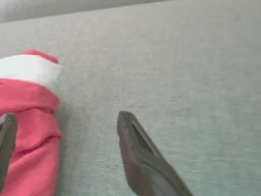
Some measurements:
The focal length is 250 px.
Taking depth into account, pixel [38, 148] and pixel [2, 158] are 72mm apart.
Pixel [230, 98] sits 191mm from the camera.
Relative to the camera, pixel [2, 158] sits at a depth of 79mm.
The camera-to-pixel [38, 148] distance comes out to 149mm.
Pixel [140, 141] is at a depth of 95mm.
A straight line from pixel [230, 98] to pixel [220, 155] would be 45mm long.
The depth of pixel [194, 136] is 173mm.
